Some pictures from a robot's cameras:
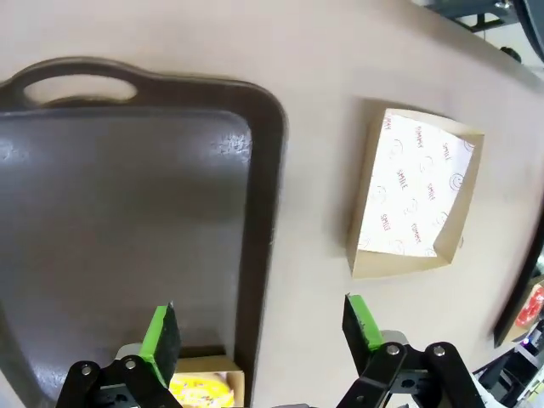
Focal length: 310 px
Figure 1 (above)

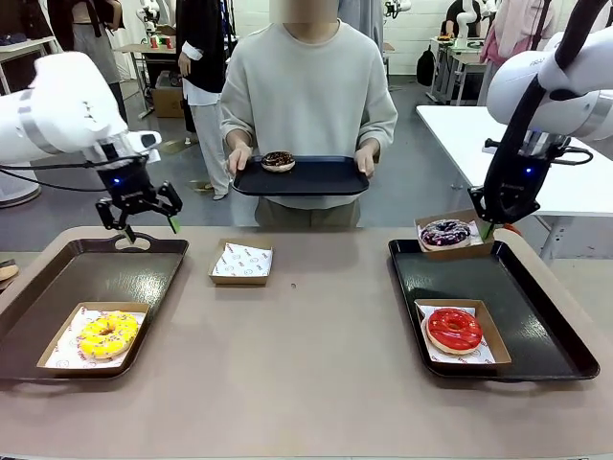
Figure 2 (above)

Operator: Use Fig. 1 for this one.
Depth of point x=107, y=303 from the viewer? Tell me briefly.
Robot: Close to 230mm.
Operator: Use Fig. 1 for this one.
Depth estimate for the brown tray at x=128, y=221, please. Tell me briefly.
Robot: 213mm or so.
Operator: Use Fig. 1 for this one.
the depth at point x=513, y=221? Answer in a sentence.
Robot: Point x=513, y=221 sits about 351mm away.
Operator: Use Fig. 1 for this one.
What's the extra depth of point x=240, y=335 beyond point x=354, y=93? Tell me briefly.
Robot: 45mm.
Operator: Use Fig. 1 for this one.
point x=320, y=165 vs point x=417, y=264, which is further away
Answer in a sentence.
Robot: The more distant is point x=417, y=264.
